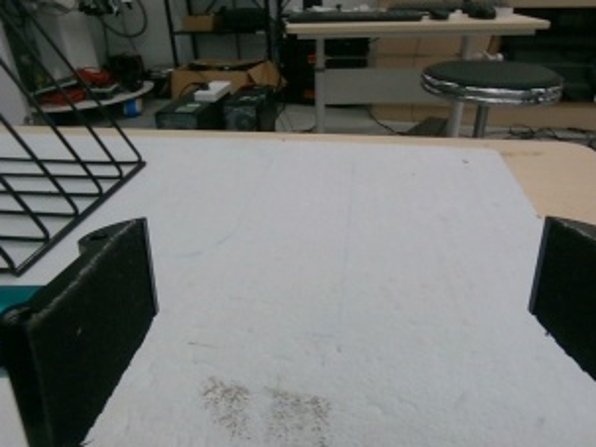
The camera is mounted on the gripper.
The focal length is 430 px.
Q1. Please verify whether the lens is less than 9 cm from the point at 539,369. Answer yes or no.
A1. No

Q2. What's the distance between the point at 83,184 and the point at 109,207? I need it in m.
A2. 0.06 m

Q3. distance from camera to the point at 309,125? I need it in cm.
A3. 254 cm

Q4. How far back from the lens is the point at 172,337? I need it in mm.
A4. 198 mm

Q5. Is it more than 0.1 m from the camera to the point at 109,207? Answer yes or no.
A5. Yes

